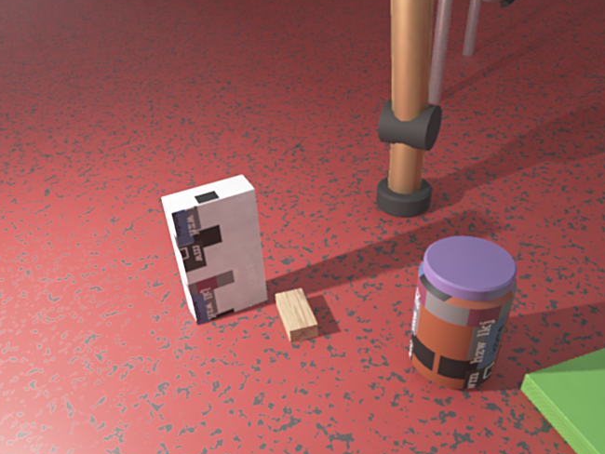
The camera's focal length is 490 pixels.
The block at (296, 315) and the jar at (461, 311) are 20 cm apart.
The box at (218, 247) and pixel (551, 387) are 37 cm apart.
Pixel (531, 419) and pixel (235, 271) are 35 cm apart.
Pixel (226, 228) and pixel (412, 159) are 33 cm apart.
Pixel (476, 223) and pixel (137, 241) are 52 cm apart.
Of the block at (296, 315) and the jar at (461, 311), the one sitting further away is the block.
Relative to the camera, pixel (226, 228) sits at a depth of 55 cm.
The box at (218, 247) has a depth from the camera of 56 cm.
